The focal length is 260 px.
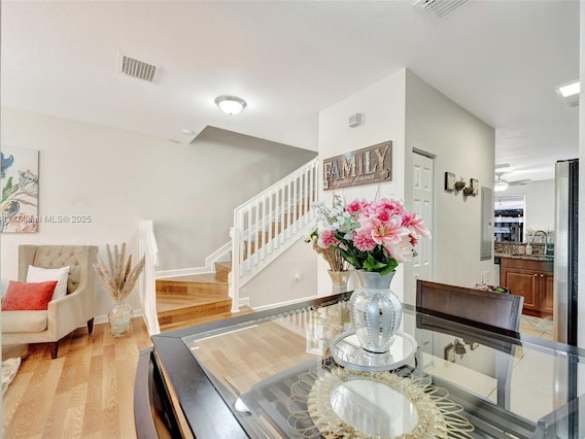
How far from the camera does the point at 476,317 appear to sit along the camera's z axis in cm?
131

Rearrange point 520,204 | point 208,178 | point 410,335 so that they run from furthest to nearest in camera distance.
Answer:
1. point 520,204
2. point 208,178
3. point 410,335

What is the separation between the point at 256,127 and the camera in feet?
11.4

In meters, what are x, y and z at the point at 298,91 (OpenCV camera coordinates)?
(0.05, -1.25, 2.52)

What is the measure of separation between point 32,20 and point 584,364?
3245 mm

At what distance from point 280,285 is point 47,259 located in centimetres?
280

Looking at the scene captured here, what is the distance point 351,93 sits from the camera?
8.30 ft

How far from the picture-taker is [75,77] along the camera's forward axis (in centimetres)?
224

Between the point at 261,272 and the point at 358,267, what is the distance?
273 centimetres

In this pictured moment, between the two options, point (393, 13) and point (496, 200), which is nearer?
point (393, 13)

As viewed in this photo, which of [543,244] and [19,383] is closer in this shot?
[19,383]

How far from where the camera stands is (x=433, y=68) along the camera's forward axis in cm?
216

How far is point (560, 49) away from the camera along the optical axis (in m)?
1.93

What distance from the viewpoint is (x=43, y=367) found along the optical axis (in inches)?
88.2

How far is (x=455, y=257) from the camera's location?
281 cm

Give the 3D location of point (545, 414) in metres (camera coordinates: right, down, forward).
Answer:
(0.71, 0.55, 0.73)

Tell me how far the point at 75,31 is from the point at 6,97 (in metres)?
1.74

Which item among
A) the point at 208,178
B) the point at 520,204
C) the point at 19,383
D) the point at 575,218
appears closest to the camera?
the point at 575,218

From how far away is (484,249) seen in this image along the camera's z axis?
3.27m

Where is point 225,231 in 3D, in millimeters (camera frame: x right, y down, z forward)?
(-1167, 207, 4402)

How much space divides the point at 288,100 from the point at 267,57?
0.72 meters

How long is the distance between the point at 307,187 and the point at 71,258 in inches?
124

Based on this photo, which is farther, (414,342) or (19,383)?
(19,383)
